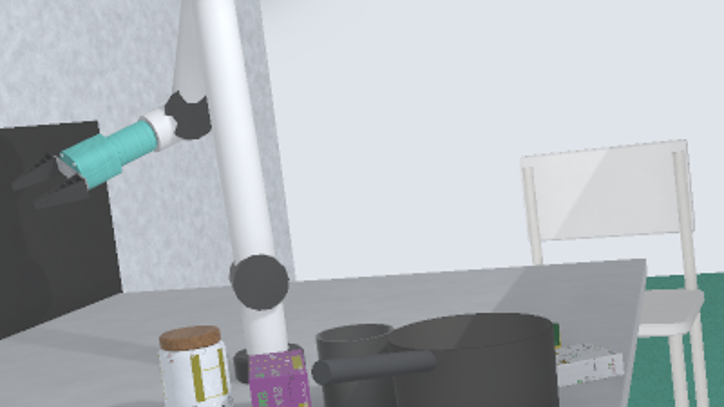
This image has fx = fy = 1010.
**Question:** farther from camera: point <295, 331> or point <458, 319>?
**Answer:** point <295, 331>

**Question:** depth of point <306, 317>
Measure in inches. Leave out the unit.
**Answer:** 69.4

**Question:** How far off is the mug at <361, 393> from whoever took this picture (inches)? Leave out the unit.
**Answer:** 44.8

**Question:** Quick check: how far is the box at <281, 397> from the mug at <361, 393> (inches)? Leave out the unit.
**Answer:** 4.1

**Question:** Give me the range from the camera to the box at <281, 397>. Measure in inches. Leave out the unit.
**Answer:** 42.5

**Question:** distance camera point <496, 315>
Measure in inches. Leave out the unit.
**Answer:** 45.8

